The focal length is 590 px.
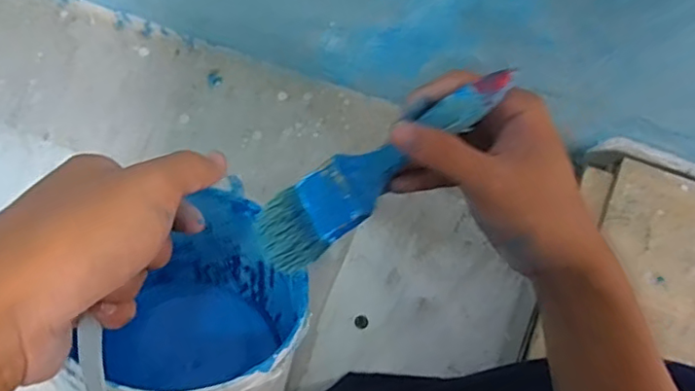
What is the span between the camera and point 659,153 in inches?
24.03

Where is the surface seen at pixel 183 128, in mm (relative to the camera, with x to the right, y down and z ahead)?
(-213, -87, 763)

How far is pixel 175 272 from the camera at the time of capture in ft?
1.690

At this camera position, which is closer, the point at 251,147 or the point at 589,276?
the point at 589,276

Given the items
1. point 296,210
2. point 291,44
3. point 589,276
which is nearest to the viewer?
point 589,276

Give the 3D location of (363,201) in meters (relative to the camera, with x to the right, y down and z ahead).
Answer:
(0.009, 0.004, 0.345)

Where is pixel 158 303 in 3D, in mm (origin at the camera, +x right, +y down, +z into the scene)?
(-161, 92, 499)

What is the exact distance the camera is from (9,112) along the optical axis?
781 mm

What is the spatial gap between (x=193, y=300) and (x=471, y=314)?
317 millimetres

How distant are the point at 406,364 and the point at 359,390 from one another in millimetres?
71

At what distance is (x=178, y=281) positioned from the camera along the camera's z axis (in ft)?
1.693

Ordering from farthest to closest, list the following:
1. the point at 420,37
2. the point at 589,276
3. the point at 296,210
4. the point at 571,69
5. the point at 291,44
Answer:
1. the point at 291,44
2. the point at 420,37
3. the point at 571,69
4. the point at 296,210
5. the point at 589,276

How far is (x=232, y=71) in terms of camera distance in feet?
2.562

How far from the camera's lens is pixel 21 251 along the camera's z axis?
190mm

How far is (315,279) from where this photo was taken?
26.94 inches

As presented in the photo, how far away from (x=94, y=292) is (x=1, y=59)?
2.438ft

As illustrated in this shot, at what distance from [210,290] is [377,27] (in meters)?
0.307

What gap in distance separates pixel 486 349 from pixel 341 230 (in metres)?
0.375

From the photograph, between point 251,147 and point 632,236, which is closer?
point 632,236

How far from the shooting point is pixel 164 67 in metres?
0.793

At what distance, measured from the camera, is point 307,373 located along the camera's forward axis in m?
0.652

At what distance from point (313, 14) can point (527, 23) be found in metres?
0.231

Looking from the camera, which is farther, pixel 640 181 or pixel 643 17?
pixel 640 181
